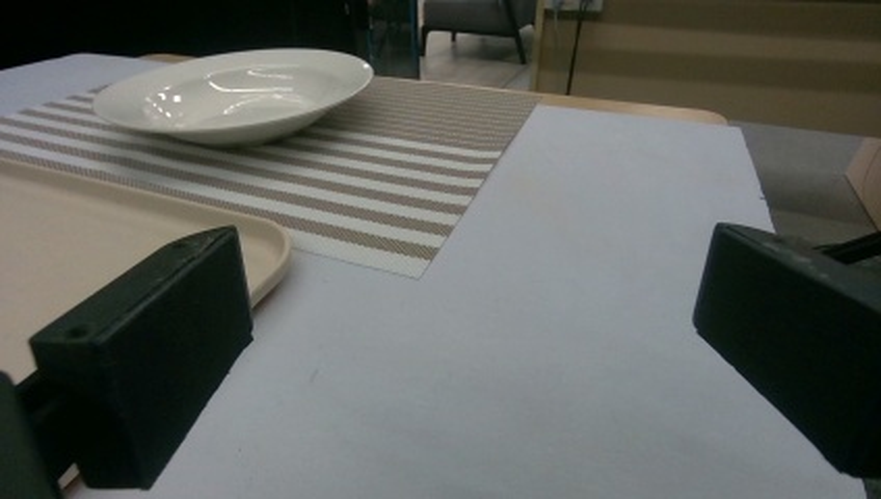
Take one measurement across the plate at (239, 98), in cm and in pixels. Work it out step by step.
Physical size ≈ 19.8 cm
Edges: (96, 97), (352, 97)
Size in the image = 352 - 96 = 256 px
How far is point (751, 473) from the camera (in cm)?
13.7
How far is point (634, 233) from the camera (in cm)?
24.5
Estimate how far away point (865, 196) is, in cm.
163.4
